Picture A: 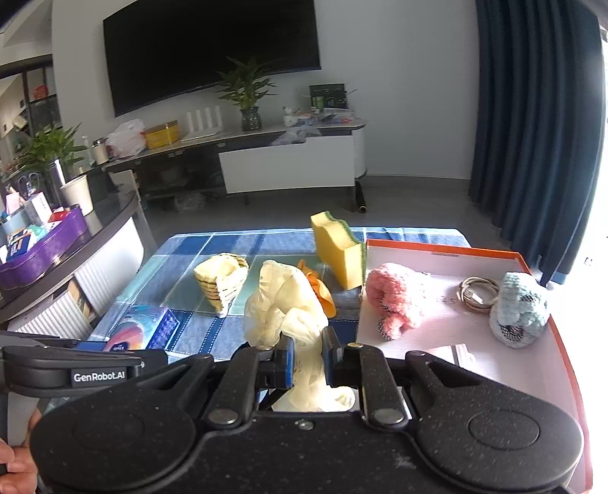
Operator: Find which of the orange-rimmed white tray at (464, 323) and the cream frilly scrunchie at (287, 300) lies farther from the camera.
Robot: orange-rimmed white tray
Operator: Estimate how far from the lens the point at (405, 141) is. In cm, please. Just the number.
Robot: 146.1
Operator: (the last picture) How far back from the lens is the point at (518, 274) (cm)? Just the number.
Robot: 25.1
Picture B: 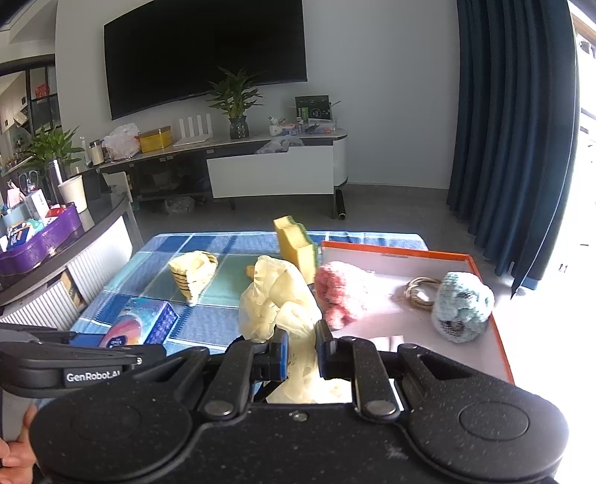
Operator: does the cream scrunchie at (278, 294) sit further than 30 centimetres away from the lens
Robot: No
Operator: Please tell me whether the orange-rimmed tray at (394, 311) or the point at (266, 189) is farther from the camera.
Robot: point at (266, 189)
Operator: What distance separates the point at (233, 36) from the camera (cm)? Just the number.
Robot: 114.5
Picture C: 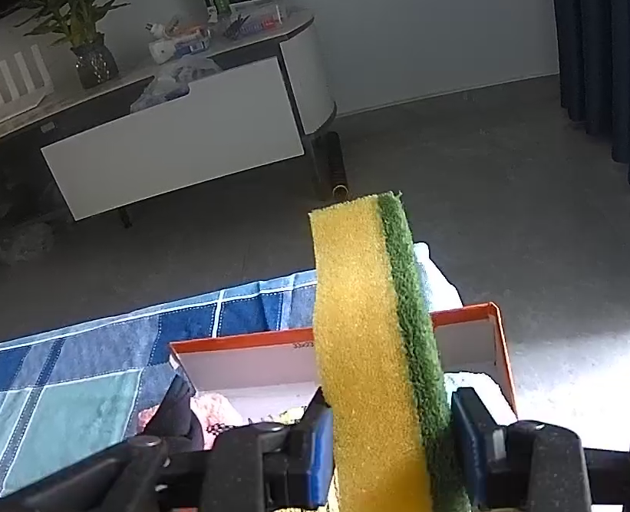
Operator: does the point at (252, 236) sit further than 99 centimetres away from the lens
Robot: Yes
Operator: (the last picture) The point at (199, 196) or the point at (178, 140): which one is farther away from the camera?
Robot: point at (199, 196)
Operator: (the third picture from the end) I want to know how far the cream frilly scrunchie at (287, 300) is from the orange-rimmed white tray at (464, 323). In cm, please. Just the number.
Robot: 25.1
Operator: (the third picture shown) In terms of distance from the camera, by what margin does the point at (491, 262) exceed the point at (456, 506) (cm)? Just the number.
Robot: 95.8
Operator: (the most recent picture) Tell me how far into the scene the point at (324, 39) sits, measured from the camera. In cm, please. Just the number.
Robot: 154.2
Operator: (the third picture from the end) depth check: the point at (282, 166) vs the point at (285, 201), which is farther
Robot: point at (285, 201)
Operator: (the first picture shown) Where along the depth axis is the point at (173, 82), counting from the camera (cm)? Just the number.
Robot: 128.4
